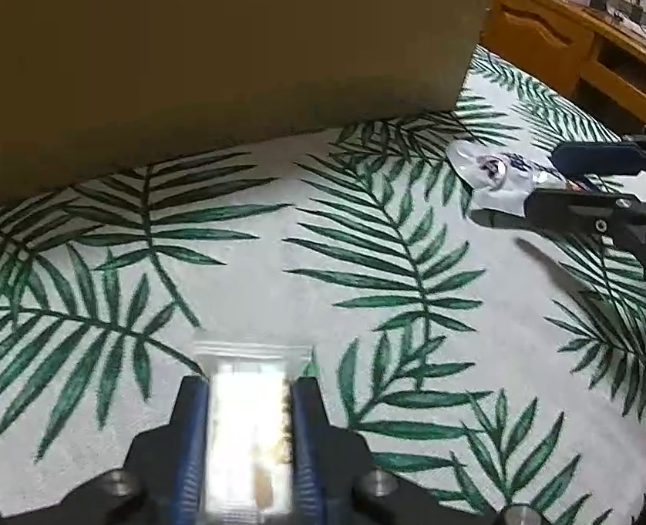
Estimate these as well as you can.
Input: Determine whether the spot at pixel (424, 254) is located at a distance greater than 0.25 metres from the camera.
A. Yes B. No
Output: B
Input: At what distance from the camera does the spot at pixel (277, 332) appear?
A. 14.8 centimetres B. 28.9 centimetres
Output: A
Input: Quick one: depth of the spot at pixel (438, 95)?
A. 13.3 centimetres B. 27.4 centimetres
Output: B
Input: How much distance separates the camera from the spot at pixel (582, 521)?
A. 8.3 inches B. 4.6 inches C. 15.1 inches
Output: B
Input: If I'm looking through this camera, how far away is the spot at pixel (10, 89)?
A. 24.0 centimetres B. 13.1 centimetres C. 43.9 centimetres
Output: B
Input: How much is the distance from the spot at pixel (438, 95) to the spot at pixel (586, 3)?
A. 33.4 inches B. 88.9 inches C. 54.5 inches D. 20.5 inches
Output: C
